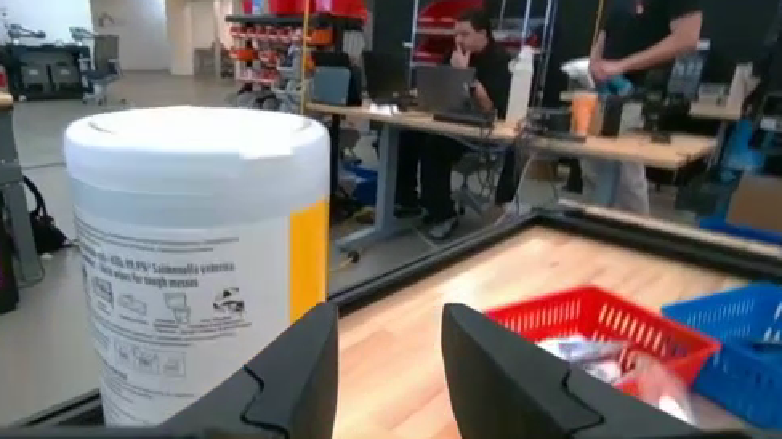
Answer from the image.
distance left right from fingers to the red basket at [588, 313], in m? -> 0.196 m right or so.
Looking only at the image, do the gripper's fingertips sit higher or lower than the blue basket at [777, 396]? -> In the image, the gripper's fingertips appear higher than the blue basket at [777, 396].
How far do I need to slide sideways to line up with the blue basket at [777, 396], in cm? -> 27.7 cm right, roughly.
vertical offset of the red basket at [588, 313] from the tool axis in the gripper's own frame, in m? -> Move the gripper 0.153 m down.
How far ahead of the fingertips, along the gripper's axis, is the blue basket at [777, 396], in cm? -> 19.0 cm or so.
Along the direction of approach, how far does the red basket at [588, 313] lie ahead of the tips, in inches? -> 11.7 in in the pointing direction.
